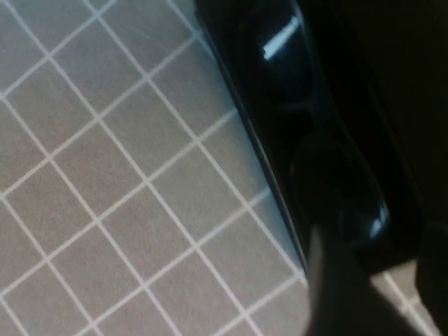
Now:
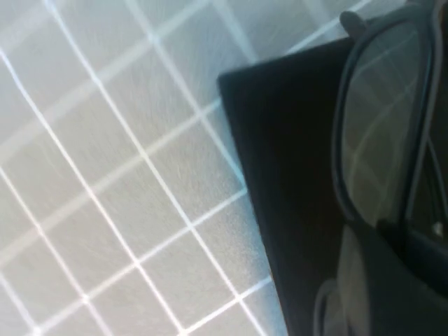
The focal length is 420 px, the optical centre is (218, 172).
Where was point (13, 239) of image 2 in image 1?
[23, 170]
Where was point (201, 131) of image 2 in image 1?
[202, 50]
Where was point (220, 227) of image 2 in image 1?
[225, 141]
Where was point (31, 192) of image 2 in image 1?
[39, 121]
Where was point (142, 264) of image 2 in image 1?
[153, 182]
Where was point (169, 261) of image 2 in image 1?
[179, 177]
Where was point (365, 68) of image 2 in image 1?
out of view
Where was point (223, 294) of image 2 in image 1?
[232, 204]
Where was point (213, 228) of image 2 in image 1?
[219, 142]
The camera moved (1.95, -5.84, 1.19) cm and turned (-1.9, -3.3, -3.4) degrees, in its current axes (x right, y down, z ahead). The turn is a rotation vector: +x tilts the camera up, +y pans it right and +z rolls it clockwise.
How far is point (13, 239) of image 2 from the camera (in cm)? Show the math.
Same point in image 1: (23, 170)
Lens distortion: small
Without the rotation = (23, 170) rotated by (1.9, 3.3, 3.4) degrees = (52, 146)
Parallax in y = 146 - 239 = -93 px
Pixels from centre = 146 - 172 = -26 px
Depth = (focal length · move down - pixels from centre · move ahead) / parallax = (420 · (-5.84) - (-26) · 1.19) / (-93) = (-2452.8 - (-30.94)) / (-93) = -2421.86 / (-93) = 26.0 cm
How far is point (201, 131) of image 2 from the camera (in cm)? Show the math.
Same point in image 1: (202, 50)
Lens distortion: small
Without the rotation = (202, 50) rotated by (1.9, 3.3, 3.4) degrees = (234, 35)
Parallax in y = 35 - 131 = -96 px
Pixels from centre = 35 - 172 = -137 px
Depth = (focal length · move down - pixels from centre · move ahead) / parallax = (420 · (-5.84) - (-137) · 1.19) / (-96) = (-2452.8 - (-163.03)) / (-96) = -2289.77 / (-96) = 23.9 cm
